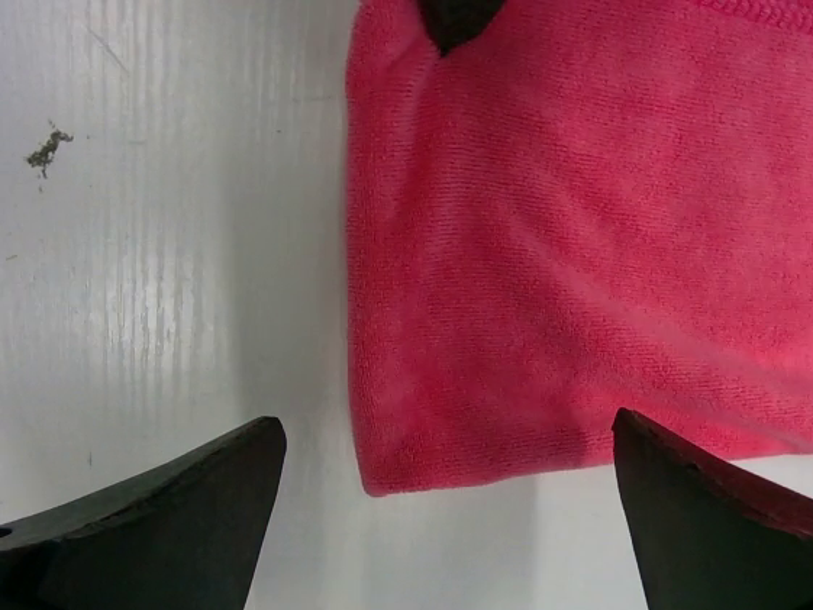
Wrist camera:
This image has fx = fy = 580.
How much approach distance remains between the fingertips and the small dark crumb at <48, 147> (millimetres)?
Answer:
49
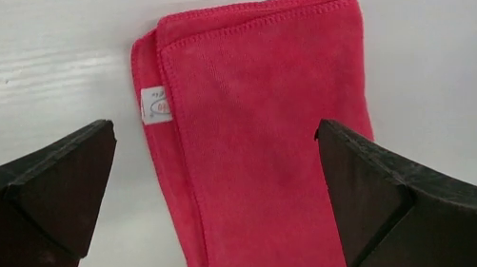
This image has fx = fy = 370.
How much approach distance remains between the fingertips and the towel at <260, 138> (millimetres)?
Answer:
58
